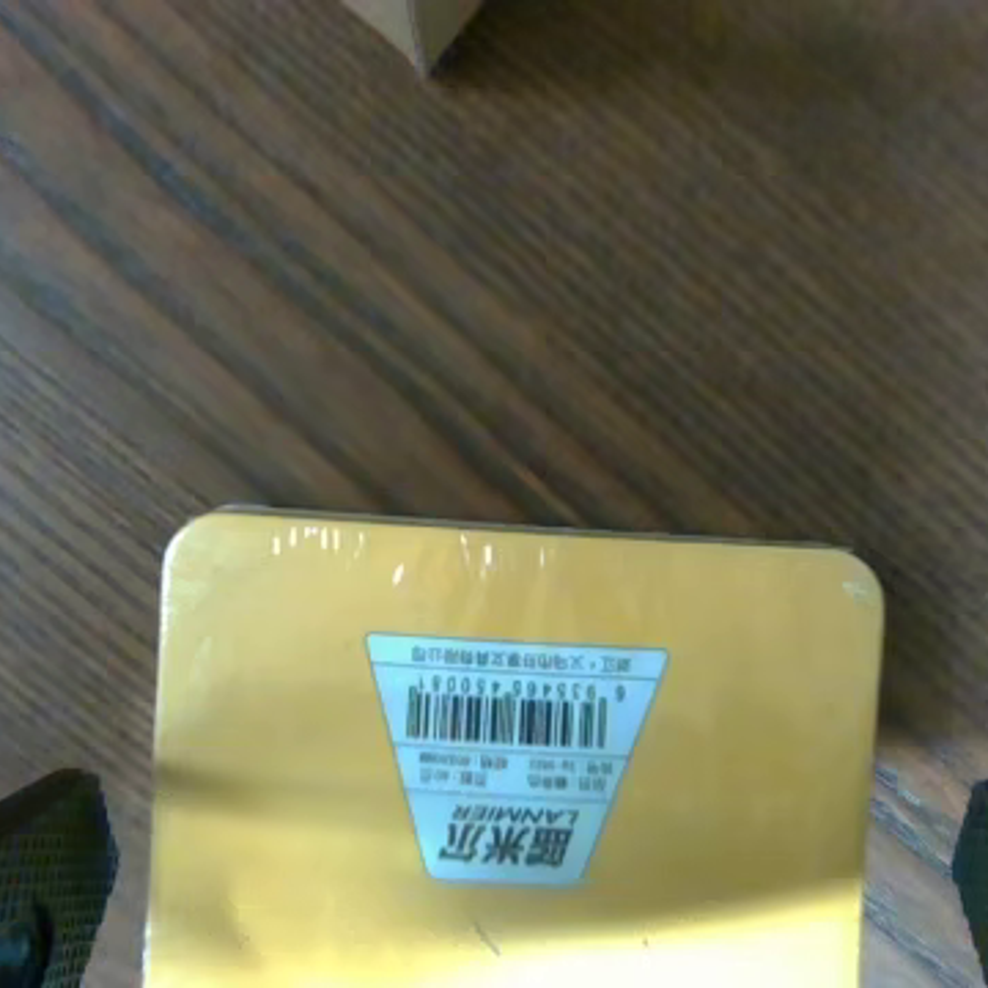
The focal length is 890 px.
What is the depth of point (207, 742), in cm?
9.5
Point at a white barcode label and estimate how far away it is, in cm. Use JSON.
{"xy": [511, 712], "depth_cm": 9.5}
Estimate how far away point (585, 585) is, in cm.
9.5
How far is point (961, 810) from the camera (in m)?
0.113
